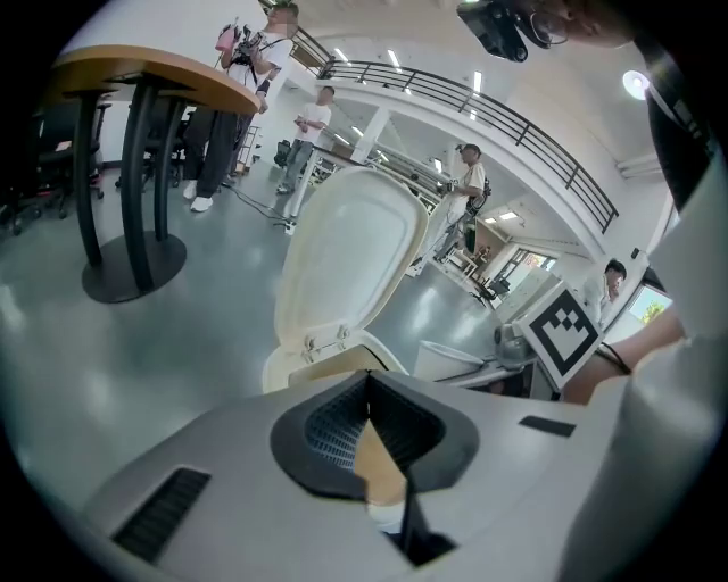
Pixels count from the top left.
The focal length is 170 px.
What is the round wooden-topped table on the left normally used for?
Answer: It is normally used for setting things on or for people to gather around.
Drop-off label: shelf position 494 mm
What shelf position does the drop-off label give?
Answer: 494 mm
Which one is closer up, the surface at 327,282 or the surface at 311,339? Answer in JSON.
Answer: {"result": "surface at 327,282"}
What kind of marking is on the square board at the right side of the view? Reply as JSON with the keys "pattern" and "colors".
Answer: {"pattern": "blocky square fiducial marker", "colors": ["black", "white"]}
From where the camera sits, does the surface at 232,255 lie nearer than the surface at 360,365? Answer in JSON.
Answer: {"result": false}
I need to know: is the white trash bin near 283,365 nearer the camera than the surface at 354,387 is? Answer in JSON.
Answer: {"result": false}
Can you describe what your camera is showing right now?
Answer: Your gripper is in front of a toilet with its lid raised, in a bright, open indoor space with a round table, several people and an upper-level railing.
